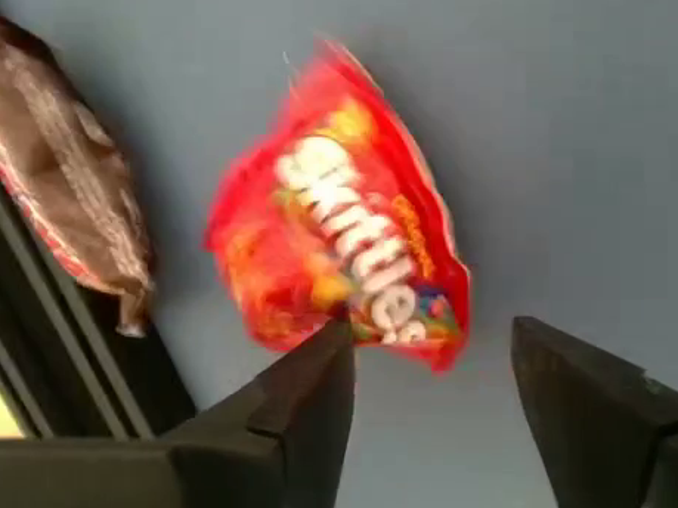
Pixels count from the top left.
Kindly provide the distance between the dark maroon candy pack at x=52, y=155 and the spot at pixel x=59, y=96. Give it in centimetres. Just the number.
1.6
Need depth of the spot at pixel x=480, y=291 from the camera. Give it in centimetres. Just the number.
11.7
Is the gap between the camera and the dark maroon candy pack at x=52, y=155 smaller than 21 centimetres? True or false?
true
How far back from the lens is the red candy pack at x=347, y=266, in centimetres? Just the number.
10.8
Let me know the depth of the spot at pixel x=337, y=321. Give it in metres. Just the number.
0.101
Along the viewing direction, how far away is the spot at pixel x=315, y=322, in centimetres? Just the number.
11.0
